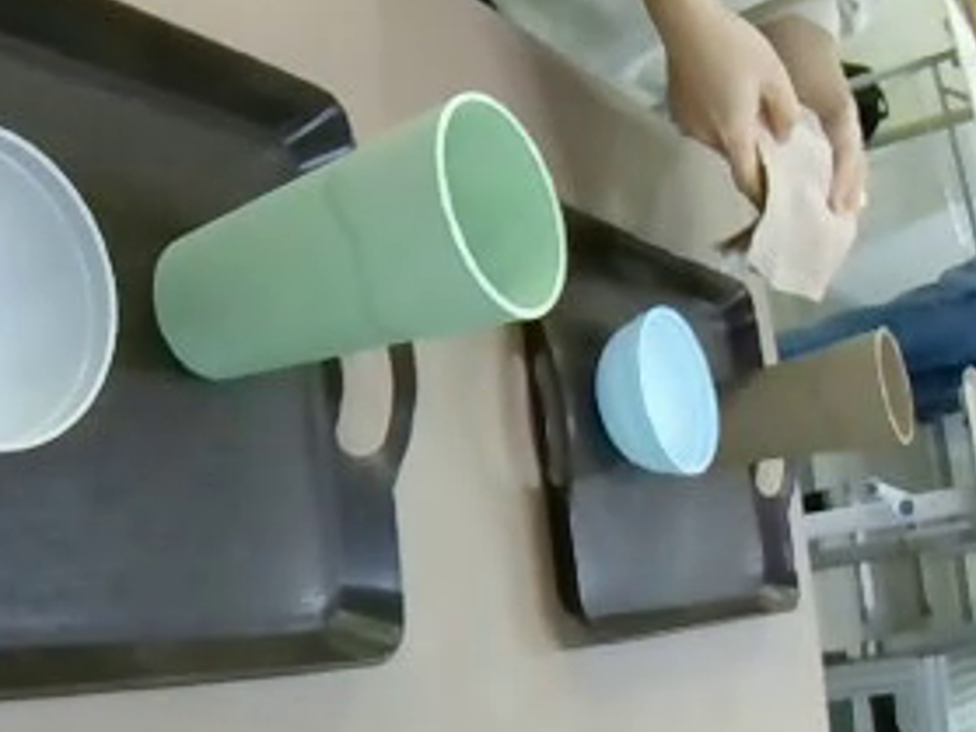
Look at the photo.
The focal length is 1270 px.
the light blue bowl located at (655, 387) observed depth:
864 mm
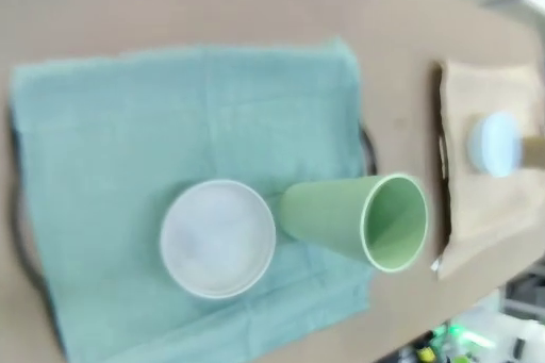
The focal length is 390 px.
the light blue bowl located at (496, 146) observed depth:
629 mm
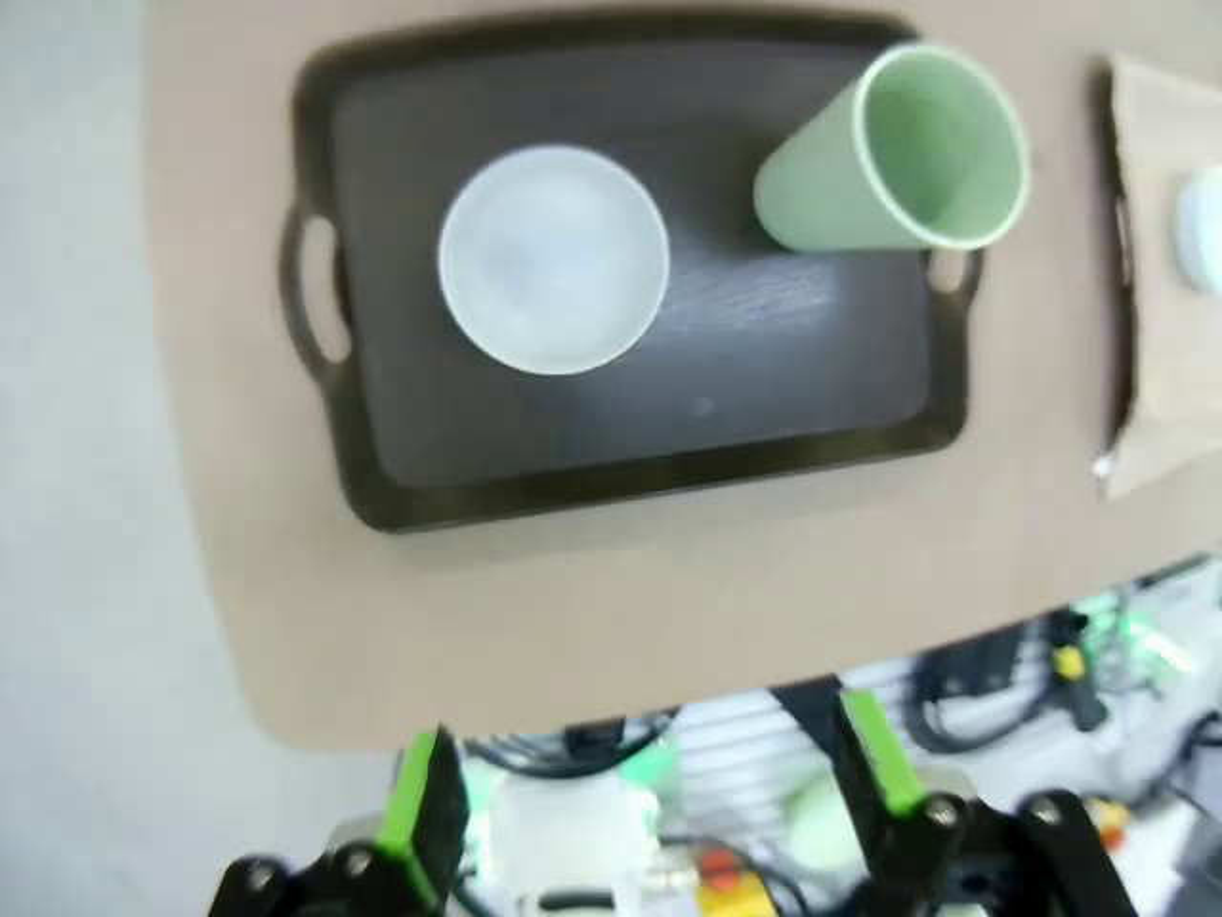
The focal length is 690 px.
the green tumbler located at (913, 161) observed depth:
307 mm
